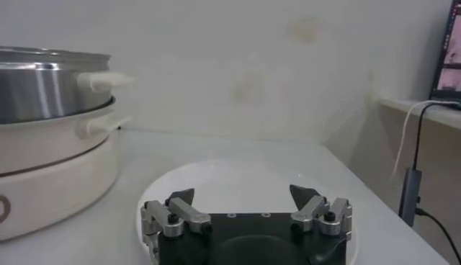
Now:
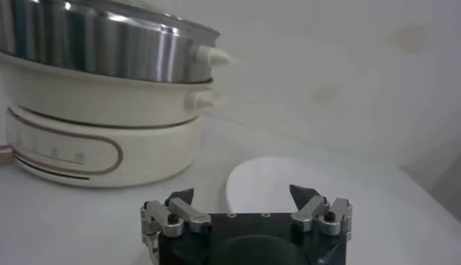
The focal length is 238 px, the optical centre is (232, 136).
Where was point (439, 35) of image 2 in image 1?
[327, 24]
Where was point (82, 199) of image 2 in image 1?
out of view
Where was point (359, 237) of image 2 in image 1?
hidden
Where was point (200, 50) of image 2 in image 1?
[79, 79]
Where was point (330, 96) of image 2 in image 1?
[249, 91]
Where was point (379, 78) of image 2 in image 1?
[288, 68]
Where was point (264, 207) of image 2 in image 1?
hidden
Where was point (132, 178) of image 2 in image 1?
[32, 223]
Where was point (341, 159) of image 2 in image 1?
[269, 148]
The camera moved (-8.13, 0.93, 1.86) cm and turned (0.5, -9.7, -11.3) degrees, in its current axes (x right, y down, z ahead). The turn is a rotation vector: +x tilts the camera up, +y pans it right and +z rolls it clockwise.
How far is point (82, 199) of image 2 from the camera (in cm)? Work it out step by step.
Match in image 1: out of view, so can't triangulate
Depth ≈ 28.7 cm
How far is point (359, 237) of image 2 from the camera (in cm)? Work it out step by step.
Match in image 1: hidden, so can't triangulate
Depth ≈ 32.0 cm
